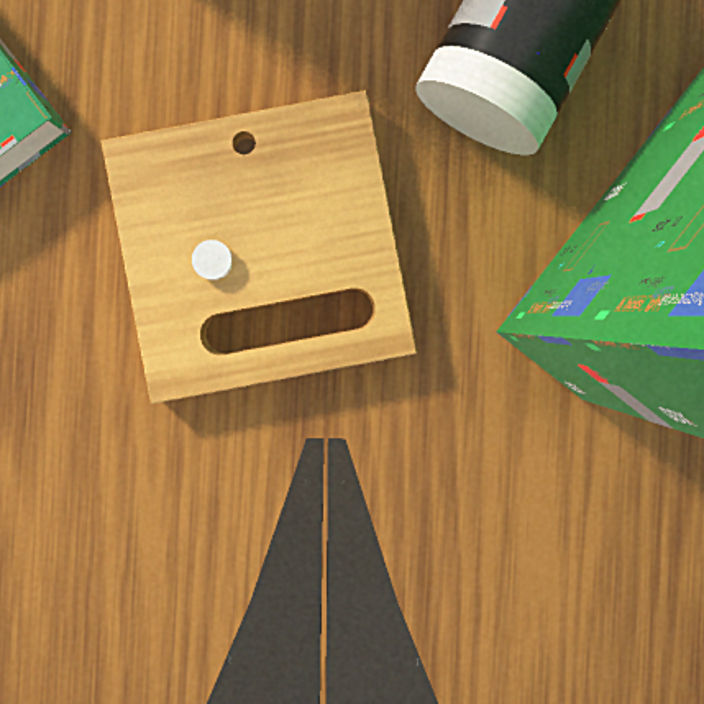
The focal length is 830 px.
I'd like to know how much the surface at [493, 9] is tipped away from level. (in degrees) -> Roughly 35°
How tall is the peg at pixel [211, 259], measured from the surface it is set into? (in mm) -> Roughly 7 mm
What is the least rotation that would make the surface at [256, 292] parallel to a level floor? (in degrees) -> Roughly 0°
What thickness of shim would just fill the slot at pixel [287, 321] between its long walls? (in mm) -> Roughly 17 mm
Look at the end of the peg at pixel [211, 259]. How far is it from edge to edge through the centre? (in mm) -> Roughly 16 mm
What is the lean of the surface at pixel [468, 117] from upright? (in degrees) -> Roughly 0°
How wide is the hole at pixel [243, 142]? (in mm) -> Roughly 10 mm
